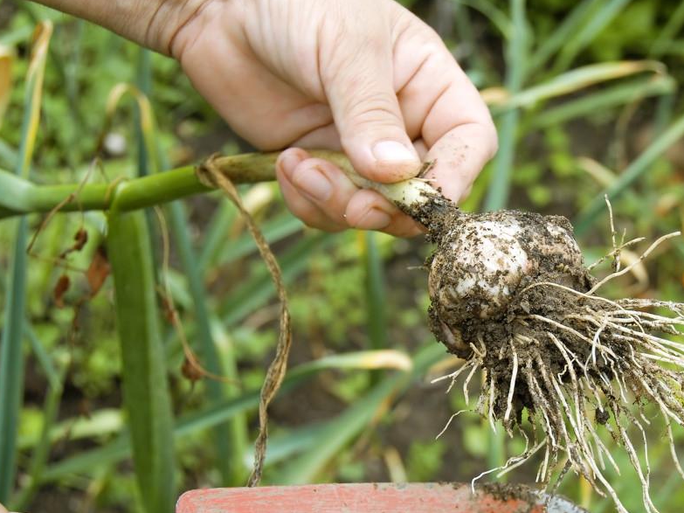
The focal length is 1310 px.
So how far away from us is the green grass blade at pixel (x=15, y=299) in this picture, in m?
around 0.520 metres
